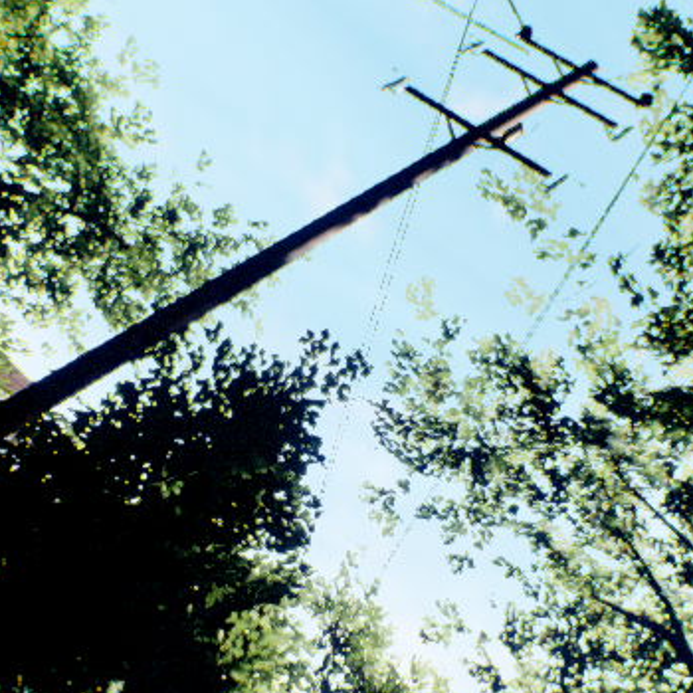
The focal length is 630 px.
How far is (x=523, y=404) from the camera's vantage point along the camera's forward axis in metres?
10.3

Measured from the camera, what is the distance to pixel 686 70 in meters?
9.03

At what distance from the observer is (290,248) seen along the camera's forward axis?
233 inches

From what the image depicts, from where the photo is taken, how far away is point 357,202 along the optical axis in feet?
21.4

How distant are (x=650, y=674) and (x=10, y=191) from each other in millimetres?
23322

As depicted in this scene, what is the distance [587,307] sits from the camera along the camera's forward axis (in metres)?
9.07

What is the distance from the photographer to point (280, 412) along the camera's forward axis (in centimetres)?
725

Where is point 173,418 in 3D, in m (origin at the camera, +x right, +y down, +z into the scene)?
(-1.87, 0.83, 6.79)

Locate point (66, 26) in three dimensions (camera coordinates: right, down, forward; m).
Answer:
(-9.16, -10.08, 22.80)

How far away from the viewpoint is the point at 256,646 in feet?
39.5

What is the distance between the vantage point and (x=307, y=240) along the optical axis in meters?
6.07

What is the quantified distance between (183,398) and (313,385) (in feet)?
4.91

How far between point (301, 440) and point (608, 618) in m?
9.13

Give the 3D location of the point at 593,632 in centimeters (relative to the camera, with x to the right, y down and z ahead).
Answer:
(508, 594, 1225)

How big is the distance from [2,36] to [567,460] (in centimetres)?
1892

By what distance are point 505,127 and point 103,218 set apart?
19160mm

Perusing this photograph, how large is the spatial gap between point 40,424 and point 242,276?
2.52 m

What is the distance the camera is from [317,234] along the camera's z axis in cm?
615
